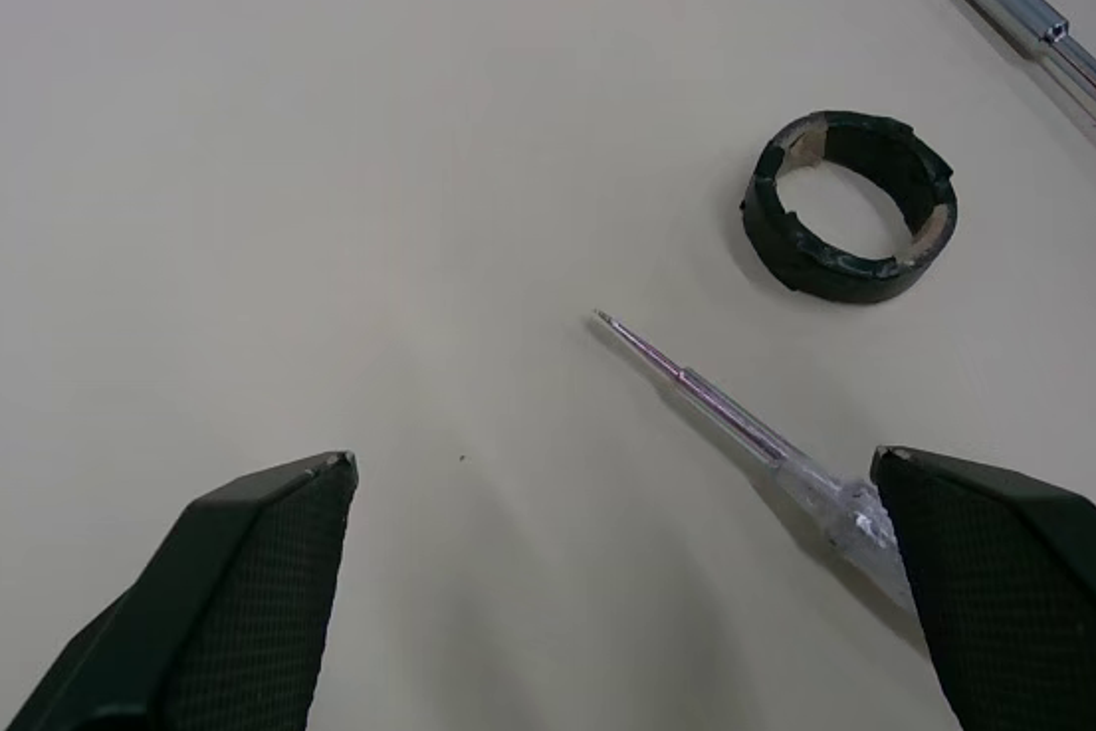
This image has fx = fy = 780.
1. Planning a pinch grasp: is the black tape roll at (x=878, y=149) narrower than the 0.02 meters finger gap?
no
2. The black tape roll at (x=878, y=149) or the small silver screwdriver at (x=847, y=508), which one's closer? Tell me briefly.
the small silver screwdriver
3. Can you estimate how far the black tape roll at (x=878, y=149) is from the small silver screwdriver at (x=847, y=508)? Round it. Tell me briefly.
approx 0.08 meters
